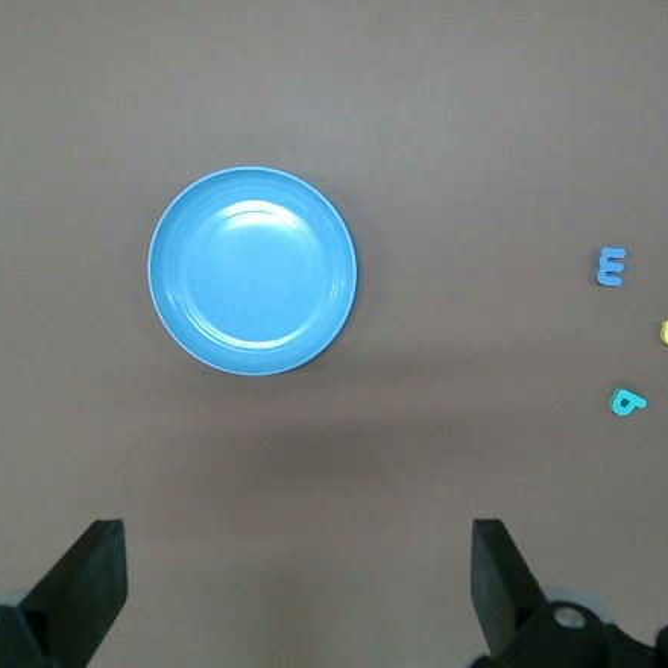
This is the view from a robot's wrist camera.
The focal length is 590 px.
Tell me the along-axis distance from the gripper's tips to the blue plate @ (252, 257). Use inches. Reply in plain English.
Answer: Approx. 16.4in.
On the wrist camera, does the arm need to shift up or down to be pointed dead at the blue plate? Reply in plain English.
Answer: Head up to aim at the blue plate.
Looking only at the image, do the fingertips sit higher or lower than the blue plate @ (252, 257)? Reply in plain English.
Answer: The fingertips are lower in the image.
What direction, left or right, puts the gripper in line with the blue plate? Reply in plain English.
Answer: Pretty sure it's left.
